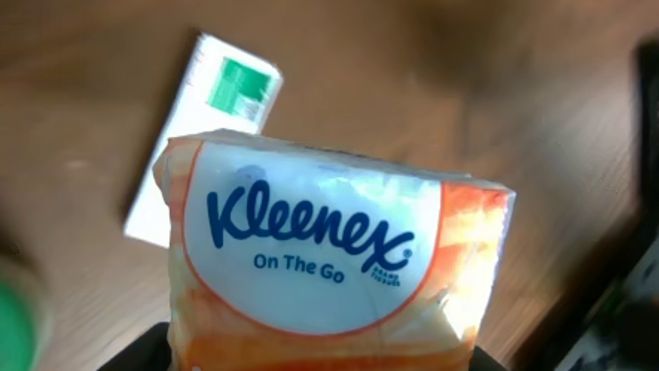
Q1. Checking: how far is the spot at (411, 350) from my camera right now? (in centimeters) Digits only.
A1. 7.0

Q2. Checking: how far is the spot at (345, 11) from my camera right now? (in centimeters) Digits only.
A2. 34.8

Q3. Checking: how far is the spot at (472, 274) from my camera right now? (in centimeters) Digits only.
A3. 7.0

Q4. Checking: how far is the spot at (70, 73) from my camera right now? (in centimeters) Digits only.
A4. 27.0

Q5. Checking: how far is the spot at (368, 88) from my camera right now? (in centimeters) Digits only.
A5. 35.6

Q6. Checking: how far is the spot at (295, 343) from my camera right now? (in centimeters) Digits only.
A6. 6.9

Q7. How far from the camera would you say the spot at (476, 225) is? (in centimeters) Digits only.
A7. 7.0

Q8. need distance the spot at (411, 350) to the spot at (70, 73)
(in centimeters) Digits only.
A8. 27.2

